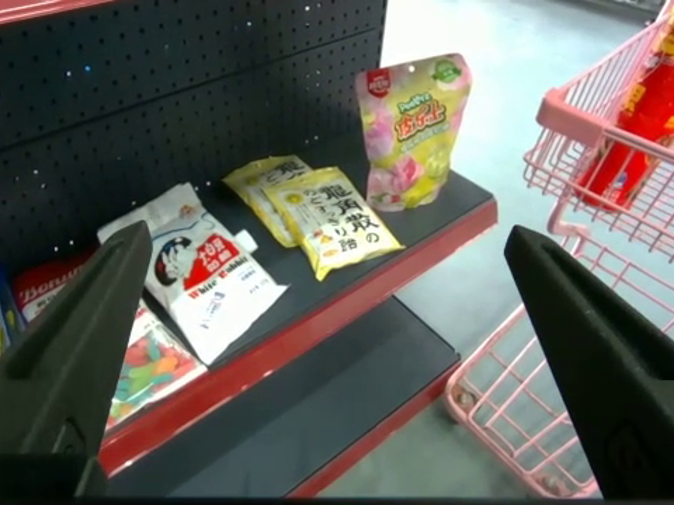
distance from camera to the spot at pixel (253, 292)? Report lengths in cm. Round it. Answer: The spot at pixel (253, 292) sits about 53cm away.
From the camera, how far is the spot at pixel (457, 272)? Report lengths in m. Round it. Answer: The depth is 1.25m.
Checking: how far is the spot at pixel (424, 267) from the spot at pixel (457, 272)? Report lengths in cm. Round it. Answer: Around 64cm.
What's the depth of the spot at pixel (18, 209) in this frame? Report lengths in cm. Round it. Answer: It's about 52cm away.
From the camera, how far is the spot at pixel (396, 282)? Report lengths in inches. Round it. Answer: Its depth is about 24in.
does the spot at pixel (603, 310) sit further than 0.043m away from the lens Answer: yes
